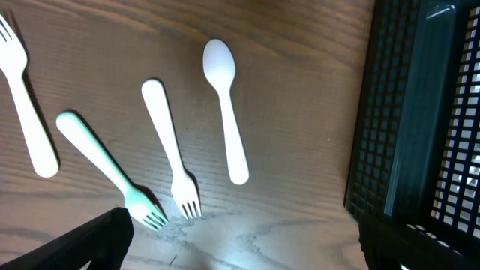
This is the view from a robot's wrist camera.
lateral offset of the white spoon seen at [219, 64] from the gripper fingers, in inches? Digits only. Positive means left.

+0.9

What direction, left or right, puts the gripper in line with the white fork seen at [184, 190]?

left

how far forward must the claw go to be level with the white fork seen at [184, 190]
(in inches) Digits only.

5.8

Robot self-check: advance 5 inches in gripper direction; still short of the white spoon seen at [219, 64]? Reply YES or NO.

YES

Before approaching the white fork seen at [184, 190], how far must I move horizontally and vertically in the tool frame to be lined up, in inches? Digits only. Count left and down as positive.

+2.5, +4.0

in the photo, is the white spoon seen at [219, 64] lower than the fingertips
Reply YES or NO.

NO

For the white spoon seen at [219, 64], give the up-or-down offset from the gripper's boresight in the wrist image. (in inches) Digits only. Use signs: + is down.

-1.0

